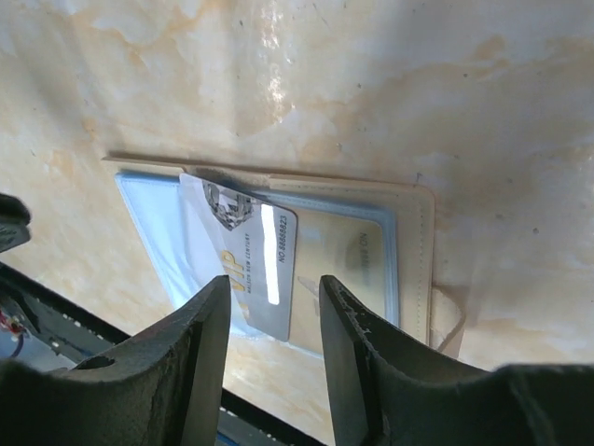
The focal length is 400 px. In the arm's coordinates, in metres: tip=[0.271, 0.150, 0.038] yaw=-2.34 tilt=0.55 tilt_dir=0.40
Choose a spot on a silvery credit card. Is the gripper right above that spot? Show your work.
Silvery credit card: pixel (240, 228)
Spot straight below the gripper: (304, 245)
Offset right in the picture ≈ -0.028 m
Offset up in the picture ≈ 0.002 m
Picture right, in the arm's axes = (cos(yaw), sin(yaw)) = (cos(-2.34), sin(-2.34)) = (-0.696, -0.718)
Picture up, in the arm's axes = (-sin(yaw), cos(yaw)) = (0.718, -0.696)
Move = offset right × picture right + offset up × picture up = -0.028 × (-0.696, -0.718) + 0.002 × (0.718, -0.696) = (0.021, 0.019) m
Target = tip + move = (0.271, 0.150) + (0.021, 0.019) = (0.292, 0.169) m
Length of the move = √(0.021² + 0.019²) = 0.028 m
Lined up (within 0.02 m)? 0.028 ≥ 0.02, so no
